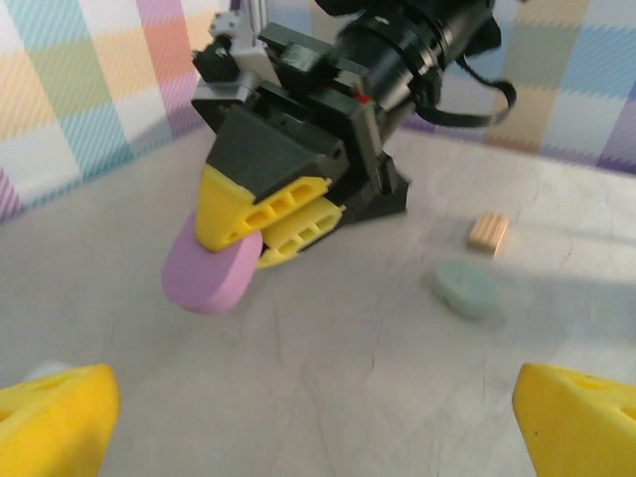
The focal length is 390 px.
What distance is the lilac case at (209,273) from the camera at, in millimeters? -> The lilac case at (209,273) sits about 184 millimeters away.
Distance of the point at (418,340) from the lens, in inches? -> The point at (418,340) sits about 12.7 inches away.
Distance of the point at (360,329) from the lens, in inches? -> It's roughly 13.1 inches from the lens.
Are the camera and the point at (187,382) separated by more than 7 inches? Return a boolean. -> True
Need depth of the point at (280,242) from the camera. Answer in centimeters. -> Somewhere near 20.5 centimeters.
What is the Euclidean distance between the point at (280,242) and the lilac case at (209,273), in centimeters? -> Somewhere around 4.1 centimeters.
